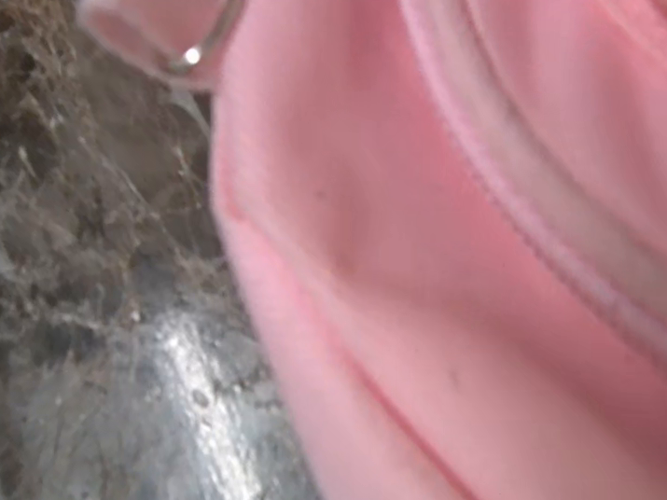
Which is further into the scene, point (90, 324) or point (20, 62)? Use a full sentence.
Comparing point (90, 324) with point (20, 62), the object at greater depth is point (20, 62).
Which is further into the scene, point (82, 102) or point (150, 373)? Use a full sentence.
Comparing point (82, 102) with point (150, 373), the object at greater depth is point (82, 102).
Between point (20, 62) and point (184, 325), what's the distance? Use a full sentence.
The real-world distance between point (20, 62) and point (184, 325) is approximately 6.8cm.
